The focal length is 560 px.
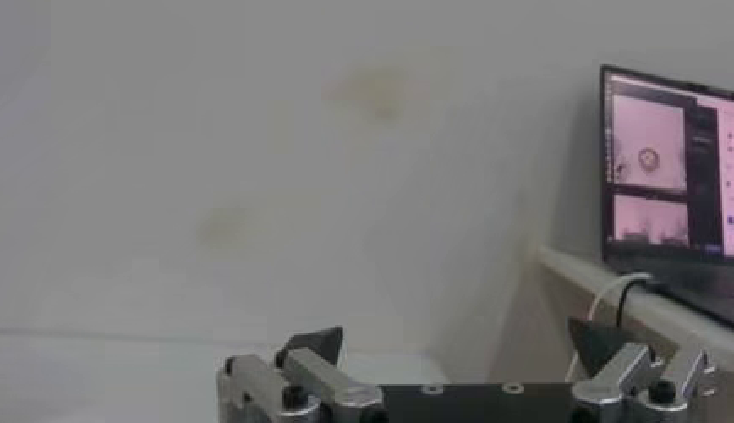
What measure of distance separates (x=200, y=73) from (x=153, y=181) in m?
0.13

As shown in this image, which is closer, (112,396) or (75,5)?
(112,396)

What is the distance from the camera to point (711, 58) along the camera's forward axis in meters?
0.73

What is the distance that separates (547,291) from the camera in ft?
2.42

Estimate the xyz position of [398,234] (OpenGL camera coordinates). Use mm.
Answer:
(41, -29, -703)

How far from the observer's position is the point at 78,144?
25.18 inches

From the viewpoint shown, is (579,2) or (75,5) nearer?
(75,5)

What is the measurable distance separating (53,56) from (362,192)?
1.179 ft

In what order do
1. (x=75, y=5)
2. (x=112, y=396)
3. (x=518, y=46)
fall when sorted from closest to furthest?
(x=112, y=396)
(x=75, y=5)
(x=518, y=46)

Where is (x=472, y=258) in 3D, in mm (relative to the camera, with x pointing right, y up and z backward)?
(140, -61, -723)

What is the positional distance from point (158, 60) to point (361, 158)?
247 mm

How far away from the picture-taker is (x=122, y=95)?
638 mm

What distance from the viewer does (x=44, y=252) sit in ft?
2.12

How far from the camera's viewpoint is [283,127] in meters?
0.67

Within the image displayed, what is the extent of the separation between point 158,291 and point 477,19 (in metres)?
0.50

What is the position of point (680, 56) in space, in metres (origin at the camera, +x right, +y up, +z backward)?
(0.438, 0.216, -0.727)

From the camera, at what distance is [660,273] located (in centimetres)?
59.4

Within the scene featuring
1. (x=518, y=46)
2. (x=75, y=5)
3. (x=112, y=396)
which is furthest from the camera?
(x=518, y=46)

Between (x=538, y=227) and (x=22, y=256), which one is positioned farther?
(x=538, y=227)

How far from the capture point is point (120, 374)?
57.7cm

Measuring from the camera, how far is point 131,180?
65.0 centimetres

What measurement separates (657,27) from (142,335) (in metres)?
0.76

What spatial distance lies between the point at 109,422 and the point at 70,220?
26.6cm
